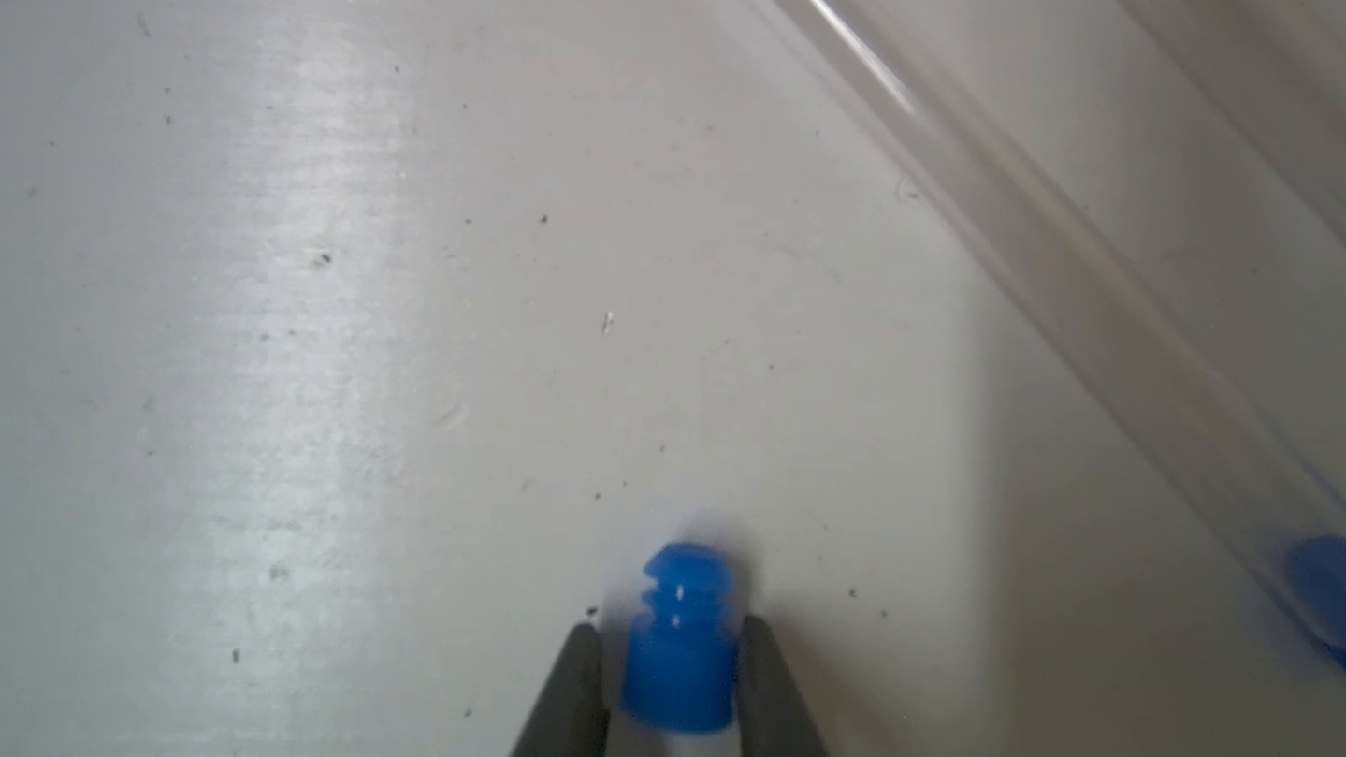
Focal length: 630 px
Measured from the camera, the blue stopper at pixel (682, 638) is 3.5 inches away.
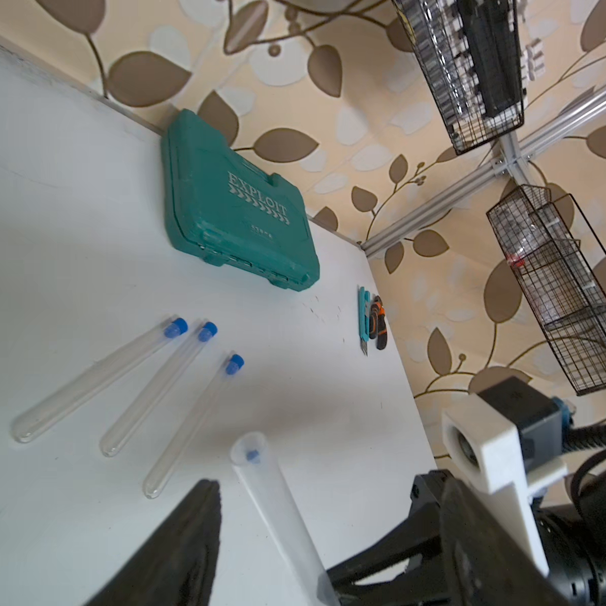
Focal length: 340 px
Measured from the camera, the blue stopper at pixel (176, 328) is 13.9 inches away.
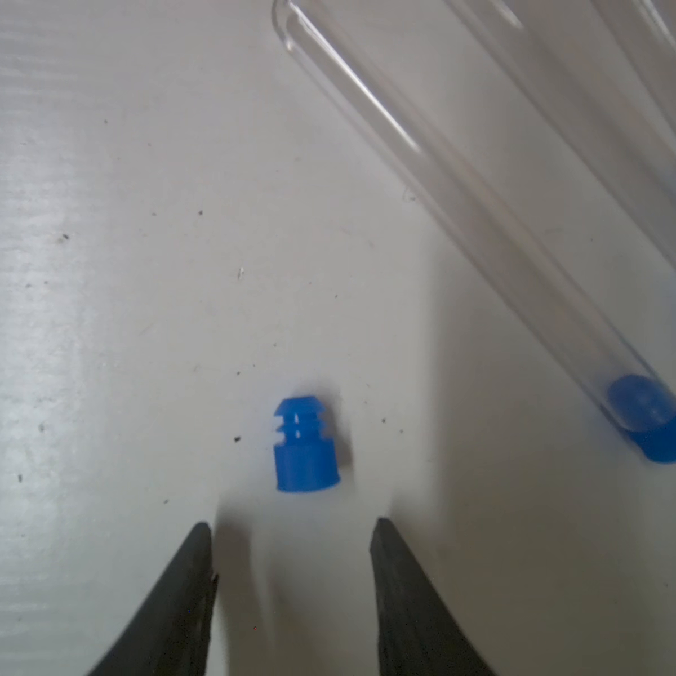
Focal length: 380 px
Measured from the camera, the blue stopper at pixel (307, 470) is 3.8 inches away.
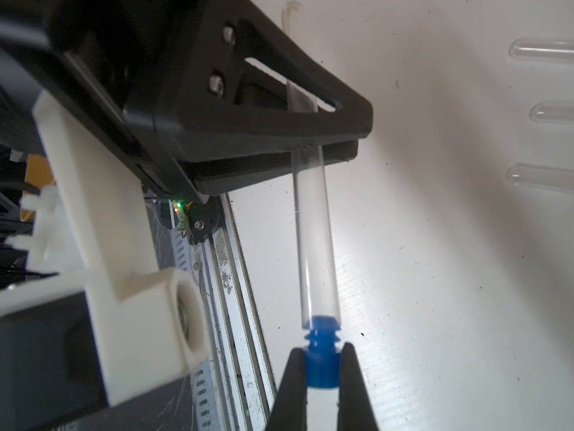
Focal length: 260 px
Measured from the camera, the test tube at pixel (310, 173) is 4.3 inches away.
